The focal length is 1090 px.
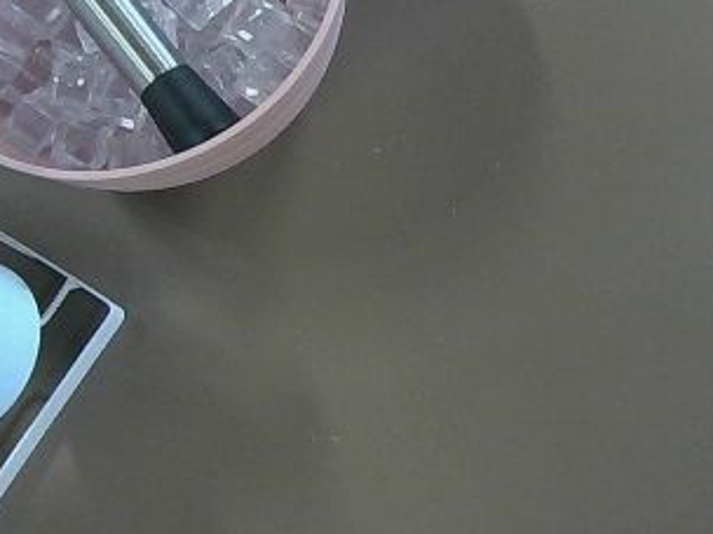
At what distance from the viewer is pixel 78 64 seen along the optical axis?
49.4 centimetres

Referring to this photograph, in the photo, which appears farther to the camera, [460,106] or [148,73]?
[460,106]

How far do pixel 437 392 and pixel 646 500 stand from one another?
0.102 m

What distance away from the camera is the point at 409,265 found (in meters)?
0.507

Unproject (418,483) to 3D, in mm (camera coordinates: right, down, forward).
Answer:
(28, 95, 482)

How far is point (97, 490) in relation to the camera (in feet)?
1.656

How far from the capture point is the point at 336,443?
492 millimetres

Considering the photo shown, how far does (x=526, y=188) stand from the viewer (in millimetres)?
507

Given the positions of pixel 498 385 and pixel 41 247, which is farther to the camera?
pixel 41 247

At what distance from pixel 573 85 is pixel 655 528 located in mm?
209

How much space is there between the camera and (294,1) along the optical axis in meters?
0.484

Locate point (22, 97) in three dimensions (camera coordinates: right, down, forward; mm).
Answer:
(-146, -75, 497)

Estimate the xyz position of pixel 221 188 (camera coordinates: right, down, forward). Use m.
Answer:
(-0.064, -0.038, 0.531)

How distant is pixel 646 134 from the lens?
504 mm

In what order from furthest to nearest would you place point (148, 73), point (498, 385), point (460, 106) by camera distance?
point (460, 106), point (498, 385), point (148, 73)

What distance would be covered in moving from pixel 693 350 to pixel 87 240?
287mm

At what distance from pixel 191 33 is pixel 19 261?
5.47 inches

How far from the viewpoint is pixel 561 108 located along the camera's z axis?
1.687 feet

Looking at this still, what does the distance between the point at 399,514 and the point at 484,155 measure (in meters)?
0.169

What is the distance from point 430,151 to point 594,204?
0.082 meters

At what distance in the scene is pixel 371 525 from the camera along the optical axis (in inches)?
18.93

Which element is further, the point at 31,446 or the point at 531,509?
the point at 31,446

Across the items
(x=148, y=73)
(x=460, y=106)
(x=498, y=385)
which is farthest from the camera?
(x=460, y=106)
